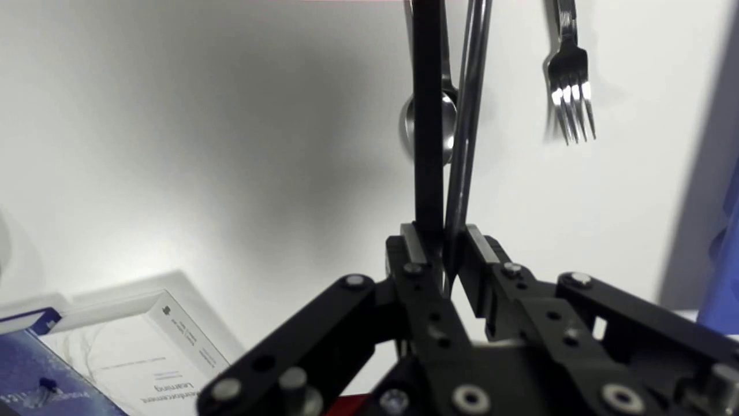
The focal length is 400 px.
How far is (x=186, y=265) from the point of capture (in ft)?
1.494

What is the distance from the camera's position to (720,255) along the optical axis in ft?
1.033

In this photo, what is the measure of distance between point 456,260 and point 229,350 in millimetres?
462

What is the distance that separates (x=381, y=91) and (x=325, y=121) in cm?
5.5

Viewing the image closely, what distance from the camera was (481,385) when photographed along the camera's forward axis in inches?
3.00

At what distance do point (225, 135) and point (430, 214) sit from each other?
0.835ft

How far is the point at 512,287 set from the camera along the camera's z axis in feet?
0.386

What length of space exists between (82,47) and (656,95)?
45.3 centimetres

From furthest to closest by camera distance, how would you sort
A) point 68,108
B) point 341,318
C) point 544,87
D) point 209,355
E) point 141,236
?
point 209,355
point 141,236
point 68,108
point 544,87
point 341,318

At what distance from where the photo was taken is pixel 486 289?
0.133 metres

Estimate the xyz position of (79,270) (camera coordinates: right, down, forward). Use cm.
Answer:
(-34.8, 7.7, 48.4)

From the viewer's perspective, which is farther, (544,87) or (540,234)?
(540,234)

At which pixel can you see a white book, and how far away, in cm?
[138, 346], 49.7 cm

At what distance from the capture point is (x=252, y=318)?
49.2 cm

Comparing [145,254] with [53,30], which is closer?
[53,30]

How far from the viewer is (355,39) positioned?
0.974ft

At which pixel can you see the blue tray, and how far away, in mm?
(723, 292), 323 mm

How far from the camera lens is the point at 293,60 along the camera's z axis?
0.312m

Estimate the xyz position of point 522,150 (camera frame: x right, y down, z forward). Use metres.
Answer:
(0.132, -0.047, 0.328)
